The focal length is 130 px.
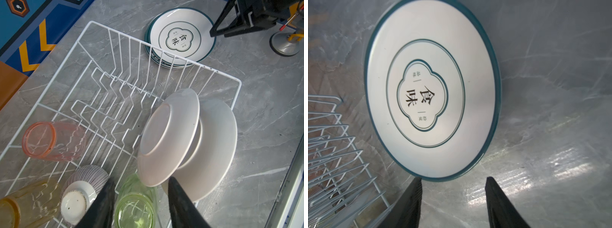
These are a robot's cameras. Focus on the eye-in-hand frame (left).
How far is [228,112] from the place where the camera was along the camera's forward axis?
192 millimetres

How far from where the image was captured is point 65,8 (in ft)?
1.267

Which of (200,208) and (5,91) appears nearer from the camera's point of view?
(200,208)

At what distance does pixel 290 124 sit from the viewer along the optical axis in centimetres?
33.9

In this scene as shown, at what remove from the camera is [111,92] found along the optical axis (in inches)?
13.97

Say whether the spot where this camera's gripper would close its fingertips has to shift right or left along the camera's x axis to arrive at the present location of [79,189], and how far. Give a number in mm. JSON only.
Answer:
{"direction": "left", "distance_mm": 128}

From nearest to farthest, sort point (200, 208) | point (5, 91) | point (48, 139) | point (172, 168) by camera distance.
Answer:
point (172, 168) < point (48, 139) < point (200, 208) < point (5, 91)

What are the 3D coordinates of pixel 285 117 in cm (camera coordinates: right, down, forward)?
(32.4, 0.9, 34.2)

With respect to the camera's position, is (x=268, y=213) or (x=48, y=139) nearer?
(x=48, y=139)

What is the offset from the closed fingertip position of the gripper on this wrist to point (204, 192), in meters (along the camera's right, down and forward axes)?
(0.073, 0.042, 0.072)

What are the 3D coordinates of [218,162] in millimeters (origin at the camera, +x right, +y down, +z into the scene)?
(81, 57, 167)

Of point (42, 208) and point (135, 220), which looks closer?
point (135, 220)

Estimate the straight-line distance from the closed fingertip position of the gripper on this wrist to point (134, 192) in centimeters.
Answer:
12.8

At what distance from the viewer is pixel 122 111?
1.123 feet

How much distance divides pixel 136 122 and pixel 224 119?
20.6 cm

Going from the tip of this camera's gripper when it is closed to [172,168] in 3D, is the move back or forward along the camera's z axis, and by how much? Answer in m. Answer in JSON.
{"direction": "forward", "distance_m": 0.074}

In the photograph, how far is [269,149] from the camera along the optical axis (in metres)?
0.326

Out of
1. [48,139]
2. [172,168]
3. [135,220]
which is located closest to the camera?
[172,168]

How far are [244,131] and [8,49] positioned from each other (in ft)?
2.133

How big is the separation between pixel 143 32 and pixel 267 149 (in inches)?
17.39

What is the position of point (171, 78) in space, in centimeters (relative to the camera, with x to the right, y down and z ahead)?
(5.2, -9.4, 36.4)

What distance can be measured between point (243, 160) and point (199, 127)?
0.647 ft

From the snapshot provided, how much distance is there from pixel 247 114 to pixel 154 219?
1.038 feet

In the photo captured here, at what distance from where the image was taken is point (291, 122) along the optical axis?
33.9cm

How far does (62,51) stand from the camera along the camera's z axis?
38.7cm

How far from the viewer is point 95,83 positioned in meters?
0.362

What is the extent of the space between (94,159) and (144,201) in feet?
0.587
